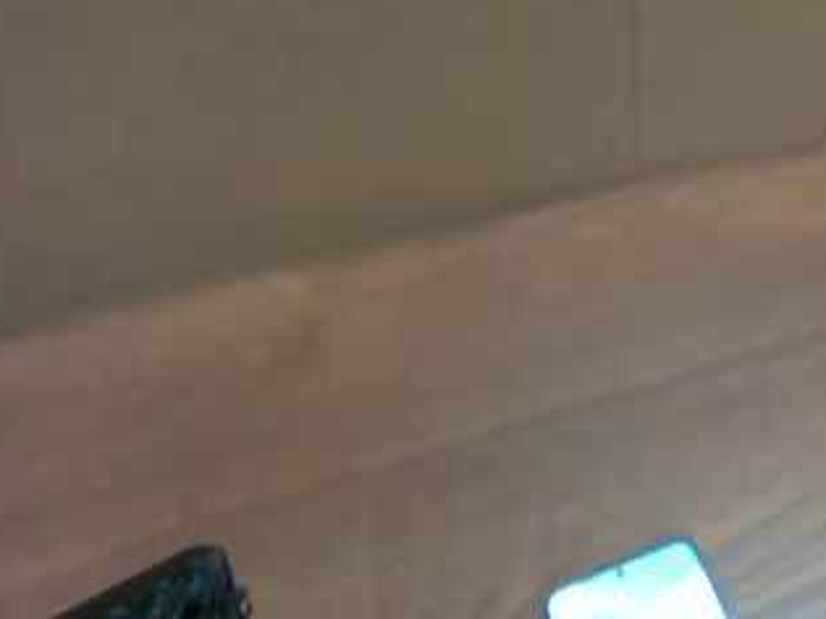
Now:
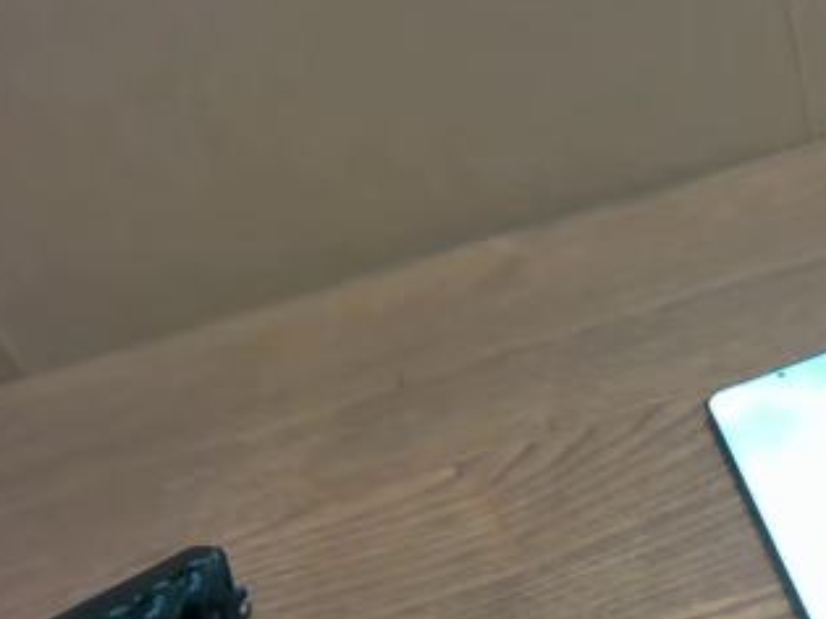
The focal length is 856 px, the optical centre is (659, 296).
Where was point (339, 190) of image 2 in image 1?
[78, 212]
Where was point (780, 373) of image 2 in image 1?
[619, 571]
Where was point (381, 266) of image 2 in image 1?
[140, 288]
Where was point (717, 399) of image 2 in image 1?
[556, 600]
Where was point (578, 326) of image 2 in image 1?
[396, 451]
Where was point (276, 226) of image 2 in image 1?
out of view
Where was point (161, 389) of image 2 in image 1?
out of view
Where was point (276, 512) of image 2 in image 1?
out of view
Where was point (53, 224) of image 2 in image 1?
out of view
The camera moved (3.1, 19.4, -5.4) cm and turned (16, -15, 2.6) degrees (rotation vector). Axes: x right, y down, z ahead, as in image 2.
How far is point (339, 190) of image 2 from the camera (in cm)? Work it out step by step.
In image 1: (78, 212)
Lens distortion: too large to triangulate
Depth ~ 62.9 cm
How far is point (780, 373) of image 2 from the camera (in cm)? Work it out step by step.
In image 1: (619, 571)
Lens distortion: small
Corrected for the turn = (619, 571) rotated by (-16, 15, -2.6) degrees = (880, 879)
Shift in y = 879 - 373 = 506 px
Pixels from centre = 879 - 296 = 583 px
Depth = (focal length * move down - pixels from centre * move ahead) / shift = (856 * 19.4 - 583 * (-5.4)) / 506 = (16606.4 - (-3148.2)) / 506 = 19754.6 / 506 = 39.0 cm
